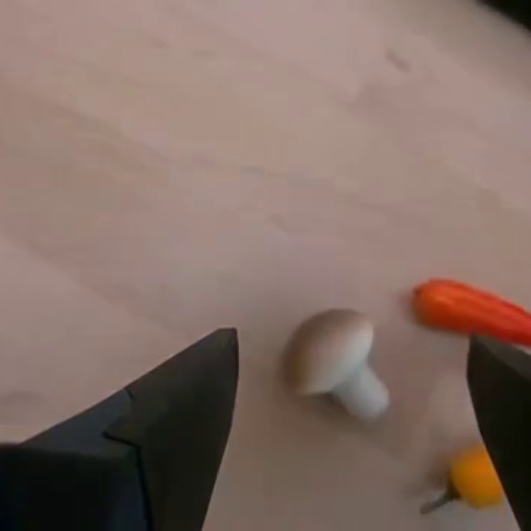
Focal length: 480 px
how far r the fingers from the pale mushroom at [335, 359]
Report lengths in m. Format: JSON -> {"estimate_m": 0.034}
